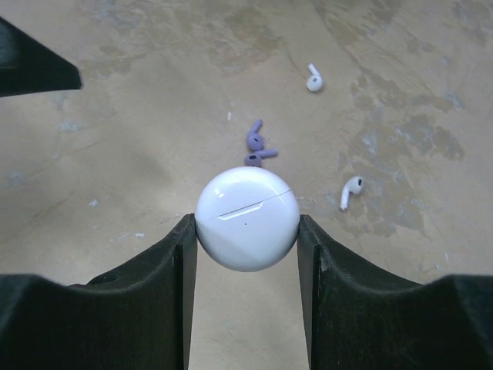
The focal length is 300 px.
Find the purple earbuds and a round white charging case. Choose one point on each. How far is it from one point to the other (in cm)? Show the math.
Purple earbuds: at (256, 144), depth ≈ 28.1 cm
Round white charging case: at (246, 219), depth ≈ 13.2 cm
Difference in the image plane ≈ 5.5 cm
Depth difference = 28.1 - 13.2 = 14.9 cm
Total distance = √(difference in the image plane² + depth difference²) = √(5.5² + 14.9²) = 15.9 cm
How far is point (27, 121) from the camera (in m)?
0.302
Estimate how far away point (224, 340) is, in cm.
24.1
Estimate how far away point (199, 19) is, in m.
0.338
